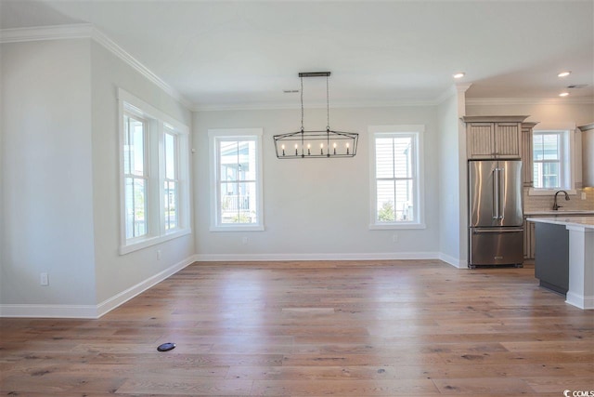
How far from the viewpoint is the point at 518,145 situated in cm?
488

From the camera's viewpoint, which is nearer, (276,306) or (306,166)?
(276,306)

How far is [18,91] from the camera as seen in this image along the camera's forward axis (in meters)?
2.97

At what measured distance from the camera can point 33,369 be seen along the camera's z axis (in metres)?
2.14

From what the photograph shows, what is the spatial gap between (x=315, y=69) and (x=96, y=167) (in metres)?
2.84

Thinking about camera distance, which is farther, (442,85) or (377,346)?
(442,85)

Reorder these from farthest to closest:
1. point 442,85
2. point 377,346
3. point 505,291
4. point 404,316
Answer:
point 442,85 → point 505,291 → point 404,316 → point 377,346

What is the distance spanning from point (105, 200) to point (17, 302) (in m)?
1.32

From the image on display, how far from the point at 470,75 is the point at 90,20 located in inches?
185

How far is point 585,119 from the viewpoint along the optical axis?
17.9 ft

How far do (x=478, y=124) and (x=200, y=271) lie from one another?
198 inches

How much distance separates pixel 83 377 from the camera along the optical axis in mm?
2039

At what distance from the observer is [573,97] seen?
5.38 metres

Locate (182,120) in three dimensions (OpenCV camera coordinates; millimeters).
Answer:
(-1961, -1334, 5152)

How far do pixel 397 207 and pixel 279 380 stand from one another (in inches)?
169

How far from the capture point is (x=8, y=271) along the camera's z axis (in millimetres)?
3010

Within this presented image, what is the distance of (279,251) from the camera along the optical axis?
5.59m

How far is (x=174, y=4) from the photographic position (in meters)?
2.63

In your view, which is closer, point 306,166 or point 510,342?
point 510,342

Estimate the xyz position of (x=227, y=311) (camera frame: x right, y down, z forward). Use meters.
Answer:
(-0.73, 1.19, 3.16)

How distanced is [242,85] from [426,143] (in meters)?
3.39

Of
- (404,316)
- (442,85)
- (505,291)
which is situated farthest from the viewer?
(442,85)

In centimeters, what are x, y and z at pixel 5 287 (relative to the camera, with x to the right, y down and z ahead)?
(-293, 90, 303)
